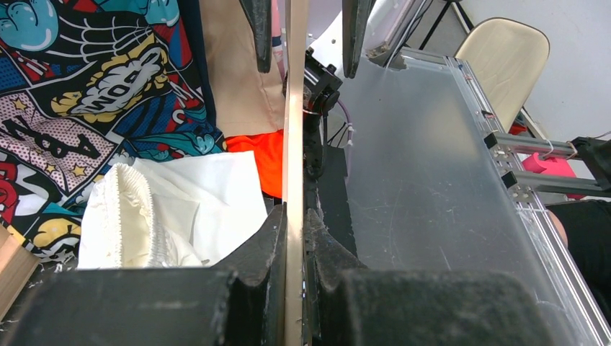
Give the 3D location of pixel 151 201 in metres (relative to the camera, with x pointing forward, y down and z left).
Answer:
(0.342, 0.028, 0.164)

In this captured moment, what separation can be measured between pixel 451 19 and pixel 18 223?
3.347 m

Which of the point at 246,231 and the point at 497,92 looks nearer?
the point at 246,231

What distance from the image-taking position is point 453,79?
0.856 metres

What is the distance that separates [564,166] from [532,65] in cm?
57.0

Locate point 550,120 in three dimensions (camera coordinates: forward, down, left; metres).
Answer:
(2.101, -0.380, -1.715)

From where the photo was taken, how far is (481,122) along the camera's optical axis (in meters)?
0.780

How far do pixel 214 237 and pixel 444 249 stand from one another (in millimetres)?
393

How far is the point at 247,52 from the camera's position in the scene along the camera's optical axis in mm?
472

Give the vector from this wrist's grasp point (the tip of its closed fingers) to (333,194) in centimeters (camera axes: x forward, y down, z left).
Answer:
(39.2, 1.3, -6.0)

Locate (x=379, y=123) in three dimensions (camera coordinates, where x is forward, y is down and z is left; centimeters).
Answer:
(67.2, -11.4, -17.1)

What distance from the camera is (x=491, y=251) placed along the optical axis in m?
0.573

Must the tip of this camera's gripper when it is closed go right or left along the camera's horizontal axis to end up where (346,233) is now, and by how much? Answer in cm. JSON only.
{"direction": "right", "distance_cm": 7.7}

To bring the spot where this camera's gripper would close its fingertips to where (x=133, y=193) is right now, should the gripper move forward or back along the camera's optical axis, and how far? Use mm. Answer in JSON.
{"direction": "forward", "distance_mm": 199}

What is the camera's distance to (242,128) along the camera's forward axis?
20.60 inches

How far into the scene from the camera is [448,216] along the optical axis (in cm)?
58.6

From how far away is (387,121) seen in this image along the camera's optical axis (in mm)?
684

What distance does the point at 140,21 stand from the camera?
324 millimetres

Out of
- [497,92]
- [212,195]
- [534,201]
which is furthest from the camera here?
[497,92]

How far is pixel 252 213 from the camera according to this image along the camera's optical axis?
1.542 ft

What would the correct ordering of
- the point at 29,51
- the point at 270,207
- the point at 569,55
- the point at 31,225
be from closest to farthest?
1. the point at 29,51
2. the point at 31,225
3. the point at 270,207
4. the point at 569,55

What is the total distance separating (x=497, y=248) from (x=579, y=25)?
2.255 meters

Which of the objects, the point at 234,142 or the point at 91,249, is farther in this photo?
the point at 234,142

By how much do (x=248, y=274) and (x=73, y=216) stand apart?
39.6cm

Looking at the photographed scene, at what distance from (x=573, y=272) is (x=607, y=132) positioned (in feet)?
5.770

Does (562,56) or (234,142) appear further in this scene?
(562,56)

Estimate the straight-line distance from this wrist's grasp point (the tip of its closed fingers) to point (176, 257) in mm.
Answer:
255
